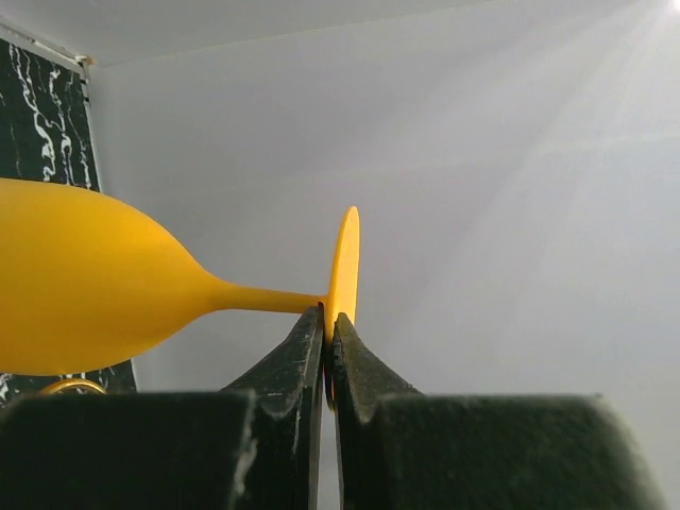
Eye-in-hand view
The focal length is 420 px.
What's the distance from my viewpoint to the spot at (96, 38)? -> Roughly 65.0 centimeters.
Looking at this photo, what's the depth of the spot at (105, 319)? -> Roughly 14.2 centimeters.
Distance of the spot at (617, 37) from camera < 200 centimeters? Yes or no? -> Yes.
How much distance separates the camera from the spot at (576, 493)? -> Roughly 2.8 centimeters.
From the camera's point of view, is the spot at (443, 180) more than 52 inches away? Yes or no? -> No.
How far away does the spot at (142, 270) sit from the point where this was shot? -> Roughly 14.7 centimeters.
